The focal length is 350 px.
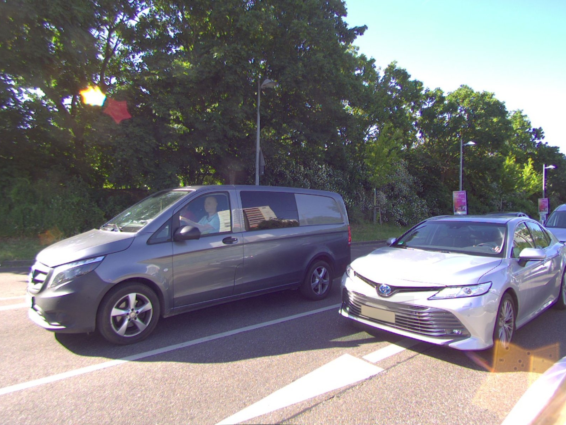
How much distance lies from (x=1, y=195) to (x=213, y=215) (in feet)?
35.9

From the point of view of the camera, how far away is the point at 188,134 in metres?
13.6

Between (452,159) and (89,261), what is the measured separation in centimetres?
3712

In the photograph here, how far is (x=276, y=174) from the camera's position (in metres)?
19.8

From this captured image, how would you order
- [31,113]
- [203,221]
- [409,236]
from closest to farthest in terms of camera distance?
[203,221], [409,236], [31,113]

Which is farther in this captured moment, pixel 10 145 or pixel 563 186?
pixel 563 186

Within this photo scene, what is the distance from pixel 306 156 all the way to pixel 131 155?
42.8 ft

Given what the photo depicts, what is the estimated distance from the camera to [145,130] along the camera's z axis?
12.3 meters

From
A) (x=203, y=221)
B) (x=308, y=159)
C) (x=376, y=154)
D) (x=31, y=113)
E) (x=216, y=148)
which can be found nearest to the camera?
(x=203, y=221)

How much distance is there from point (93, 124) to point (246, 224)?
8792 mm

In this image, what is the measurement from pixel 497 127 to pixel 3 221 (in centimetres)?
3325

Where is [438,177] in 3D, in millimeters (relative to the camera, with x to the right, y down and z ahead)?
(12913, -2782, 29947)

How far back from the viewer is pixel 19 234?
11019 millimetres

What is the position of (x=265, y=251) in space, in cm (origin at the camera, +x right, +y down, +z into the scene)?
(-26, 55, 514)

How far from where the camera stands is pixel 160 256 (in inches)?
162

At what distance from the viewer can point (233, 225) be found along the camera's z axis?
4874 millimetres

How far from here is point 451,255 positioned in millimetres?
4341

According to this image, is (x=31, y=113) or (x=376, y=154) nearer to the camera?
(x=31, y=113)

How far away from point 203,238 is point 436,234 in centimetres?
406

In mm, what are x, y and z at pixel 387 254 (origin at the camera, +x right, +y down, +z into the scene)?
(1318, 511, 4542)

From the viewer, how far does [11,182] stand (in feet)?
43.1

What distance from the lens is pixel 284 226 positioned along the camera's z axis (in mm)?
5487

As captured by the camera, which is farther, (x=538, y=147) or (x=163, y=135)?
(x=538, y=147)
